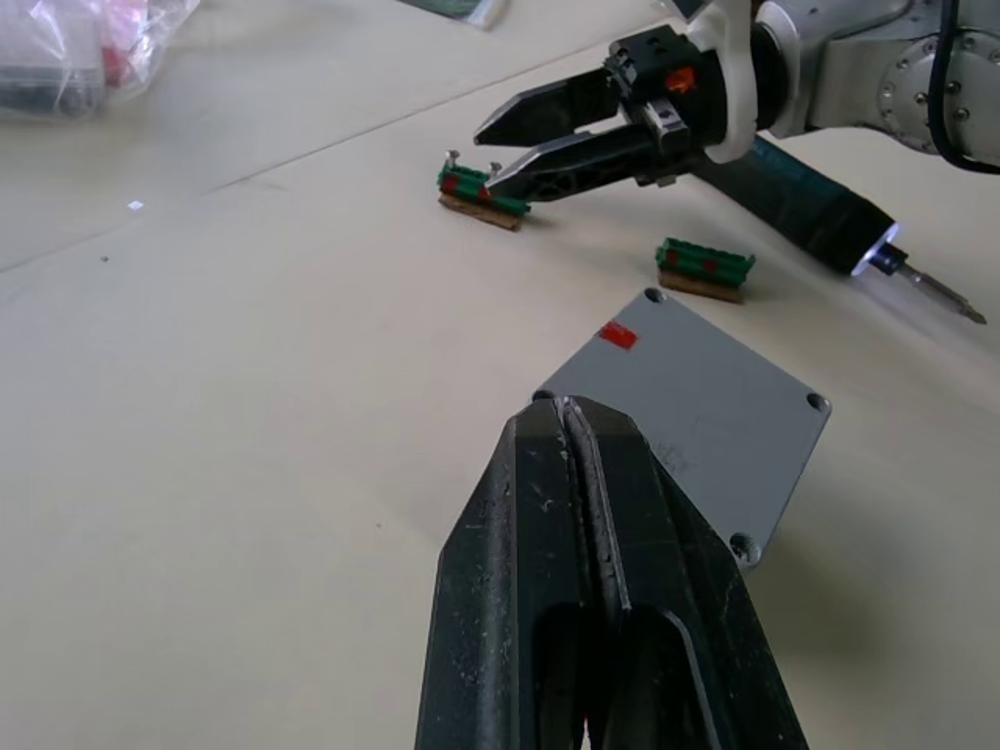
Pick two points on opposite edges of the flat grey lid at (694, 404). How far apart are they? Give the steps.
Real span ≈ 7.4 cm
Endpoints: (605, 324), (792, 491)
Span in pixels = √((792 − 605)² + (491 − 324)²) = 251 px
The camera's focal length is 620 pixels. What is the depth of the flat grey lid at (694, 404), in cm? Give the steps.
Distance = focal length × real span / span in pixels = 620 × 7.4 / 251 = 18.3 cm
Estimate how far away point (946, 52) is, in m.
0.239
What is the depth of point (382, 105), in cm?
36.6
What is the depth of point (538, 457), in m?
0.073
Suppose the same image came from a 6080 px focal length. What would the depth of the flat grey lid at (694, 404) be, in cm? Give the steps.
Distance = focal length × real span / span in pixels = 6080 × 7.4 / 251 = 179.3 cm
